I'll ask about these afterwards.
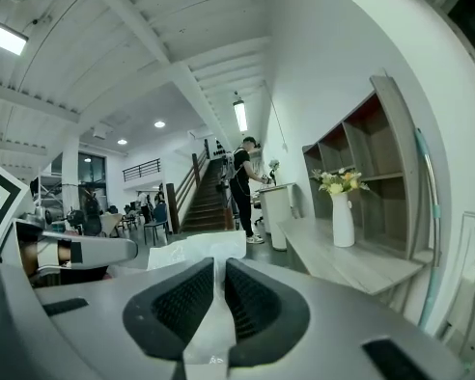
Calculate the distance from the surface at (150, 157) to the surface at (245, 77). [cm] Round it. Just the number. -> 378
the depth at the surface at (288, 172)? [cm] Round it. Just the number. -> 226
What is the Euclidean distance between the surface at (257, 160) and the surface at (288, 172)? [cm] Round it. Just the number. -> 244
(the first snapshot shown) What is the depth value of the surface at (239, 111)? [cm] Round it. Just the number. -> 249
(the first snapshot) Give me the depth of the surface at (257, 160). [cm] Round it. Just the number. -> 461
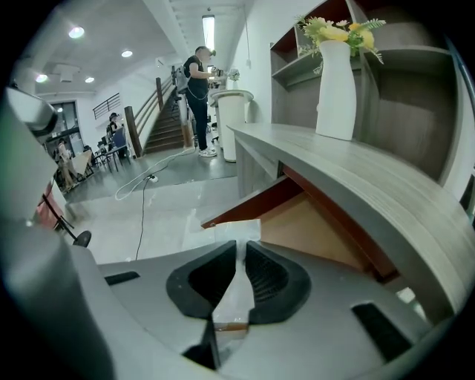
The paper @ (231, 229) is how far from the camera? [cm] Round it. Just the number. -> 11
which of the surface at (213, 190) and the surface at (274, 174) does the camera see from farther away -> surface at (213, 190)
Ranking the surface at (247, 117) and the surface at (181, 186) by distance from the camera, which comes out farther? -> surface at (247, 117)
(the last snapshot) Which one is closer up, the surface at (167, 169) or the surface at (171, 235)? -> surface at (171, 235)
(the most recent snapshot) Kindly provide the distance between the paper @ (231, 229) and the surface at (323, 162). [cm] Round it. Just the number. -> 10
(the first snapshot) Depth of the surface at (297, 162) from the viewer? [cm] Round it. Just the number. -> 176
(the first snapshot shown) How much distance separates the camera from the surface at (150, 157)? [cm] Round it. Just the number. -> 420
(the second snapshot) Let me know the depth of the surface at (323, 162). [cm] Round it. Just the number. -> 6
